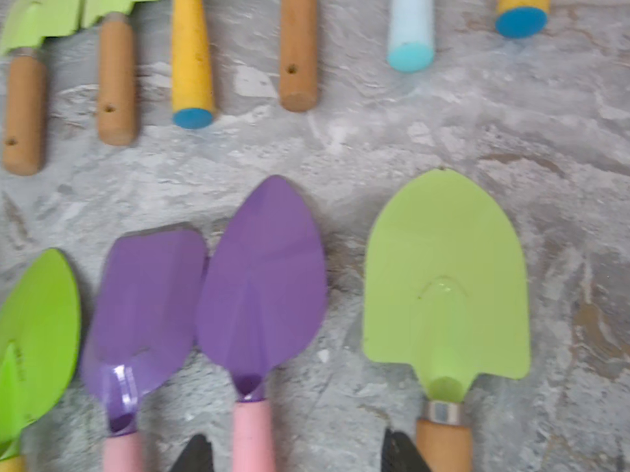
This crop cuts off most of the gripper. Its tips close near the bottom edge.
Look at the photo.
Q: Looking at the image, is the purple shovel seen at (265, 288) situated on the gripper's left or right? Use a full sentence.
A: For alignment with the purple shovel seen at (265, 288), the direction of travel is left.
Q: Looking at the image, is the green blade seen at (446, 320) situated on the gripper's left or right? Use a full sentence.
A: For alignment with the green blade seen at (446, 320), the direction of travel is right.
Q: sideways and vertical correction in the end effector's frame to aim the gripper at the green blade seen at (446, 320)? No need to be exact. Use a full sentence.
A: In the gripper frame, pointing the fingers straight at the green blade seen at (446, 320) calls for a shift of 6 cm to the right and 4 cm down.
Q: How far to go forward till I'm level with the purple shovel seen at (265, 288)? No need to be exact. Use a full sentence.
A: In the gripper's forward direction, the gap from the tips to the purple shovel seen at (265, 288) measures 11 cm.
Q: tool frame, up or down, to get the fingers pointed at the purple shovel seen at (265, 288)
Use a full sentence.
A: For pointing at the purple shovel seen at (265, 288), the required vertical shift in the end effector's frame is down.
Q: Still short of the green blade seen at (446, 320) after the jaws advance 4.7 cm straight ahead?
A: Yes
